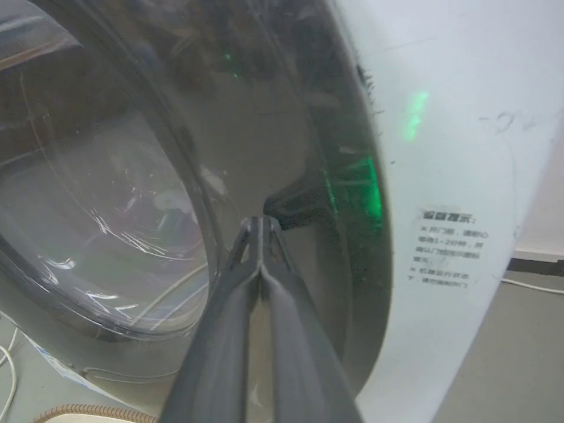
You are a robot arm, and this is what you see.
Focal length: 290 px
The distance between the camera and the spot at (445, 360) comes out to 198 millimeters.
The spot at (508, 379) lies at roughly 549 millimeters from the camera.
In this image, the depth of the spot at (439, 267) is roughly 160 millimeters.
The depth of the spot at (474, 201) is 137 millimeters.
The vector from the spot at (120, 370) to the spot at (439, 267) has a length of 304 millimeters.
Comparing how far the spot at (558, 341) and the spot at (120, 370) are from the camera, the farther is the spot at (558, 341).
